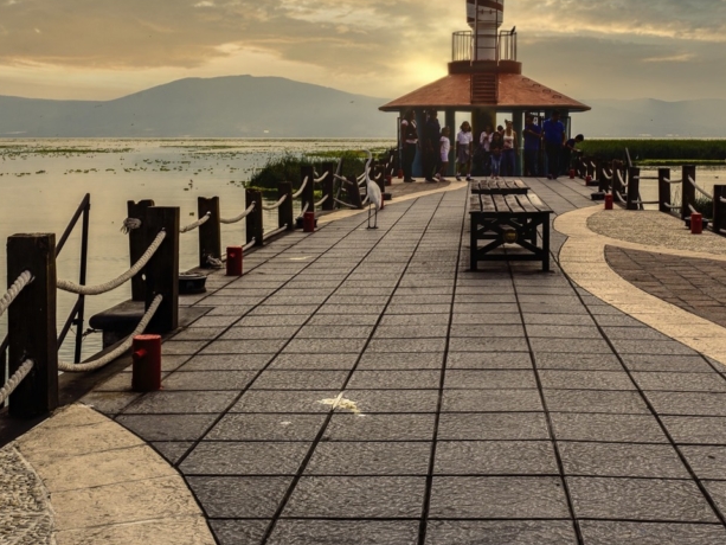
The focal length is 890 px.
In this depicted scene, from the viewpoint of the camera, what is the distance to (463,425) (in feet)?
16.3

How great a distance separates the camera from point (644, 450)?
4.53 metres

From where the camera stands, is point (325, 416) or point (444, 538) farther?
point (325, 416)

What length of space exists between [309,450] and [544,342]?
297cm

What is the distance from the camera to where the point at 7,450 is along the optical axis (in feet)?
15.3

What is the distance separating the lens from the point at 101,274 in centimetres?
1905

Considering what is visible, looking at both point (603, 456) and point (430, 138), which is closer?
point (603, 456)

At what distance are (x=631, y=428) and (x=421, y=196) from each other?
18.9 meters

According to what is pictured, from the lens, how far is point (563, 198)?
22.2 metres

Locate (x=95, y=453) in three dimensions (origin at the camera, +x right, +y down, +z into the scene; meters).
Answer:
(-1.36, 0.92, 4.60)

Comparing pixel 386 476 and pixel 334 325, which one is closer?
pixel 386 476

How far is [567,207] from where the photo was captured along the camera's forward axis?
19.7 metres

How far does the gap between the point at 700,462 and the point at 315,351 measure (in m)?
3.19

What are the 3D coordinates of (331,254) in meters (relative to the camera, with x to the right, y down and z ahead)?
(-0.46, -0.27, 12.70)

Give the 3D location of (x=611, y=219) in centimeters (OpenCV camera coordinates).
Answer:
(476, -101, 1700)

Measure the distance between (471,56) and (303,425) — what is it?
1169 inches

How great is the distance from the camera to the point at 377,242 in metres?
13.9

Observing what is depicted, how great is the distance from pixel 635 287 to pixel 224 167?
65.3m

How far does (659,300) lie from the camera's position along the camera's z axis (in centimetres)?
883

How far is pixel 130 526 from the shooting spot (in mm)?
3711

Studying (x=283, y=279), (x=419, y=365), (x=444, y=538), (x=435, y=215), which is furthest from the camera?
(x=435, y=215)

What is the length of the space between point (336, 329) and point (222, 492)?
3583 millimetres

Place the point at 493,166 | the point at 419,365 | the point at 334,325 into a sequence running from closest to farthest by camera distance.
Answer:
the point at 419,365
the point at 334,325
the point at 493,166
